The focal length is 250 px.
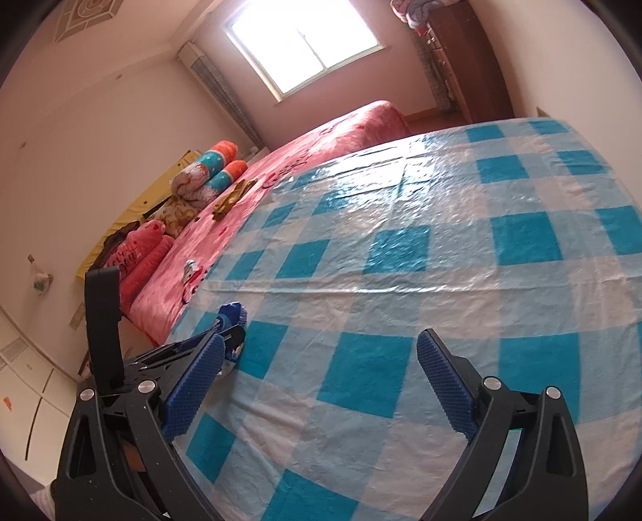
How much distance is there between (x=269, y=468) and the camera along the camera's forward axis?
0.13 m

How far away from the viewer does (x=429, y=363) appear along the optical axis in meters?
0.10

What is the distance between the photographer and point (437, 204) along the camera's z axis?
0.23 meters

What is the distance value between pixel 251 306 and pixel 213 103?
3555 mm

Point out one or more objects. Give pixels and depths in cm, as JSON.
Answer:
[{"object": "checked tablecloth", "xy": [401, 281], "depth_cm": 18.8}]

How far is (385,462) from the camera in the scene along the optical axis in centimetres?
10.3

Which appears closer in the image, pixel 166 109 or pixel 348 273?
pixel 348 273

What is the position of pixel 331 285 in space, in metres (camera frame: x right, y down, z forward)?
(0.008, 0.018, 0.229)

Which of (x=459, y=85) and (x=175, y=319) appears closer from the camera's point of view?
(x=175, y=319)

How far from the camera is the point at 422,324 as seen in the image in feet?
0.51

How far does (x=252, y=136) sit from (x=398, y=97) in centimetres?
188.2

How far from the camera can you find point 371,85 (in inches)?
80.64

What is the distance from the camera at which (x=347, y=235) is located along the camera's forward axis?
268mm

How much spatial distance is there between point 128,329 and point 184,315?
1766mm

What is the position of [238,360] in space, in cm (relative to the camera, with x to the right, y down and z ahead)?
(-8.3, 9.4, 22.1)

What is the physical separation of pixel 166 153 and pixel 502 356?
309.8cm

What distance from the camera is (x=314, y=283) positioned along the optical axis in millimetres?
243

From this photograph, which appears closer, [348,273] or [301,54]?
[348,273]
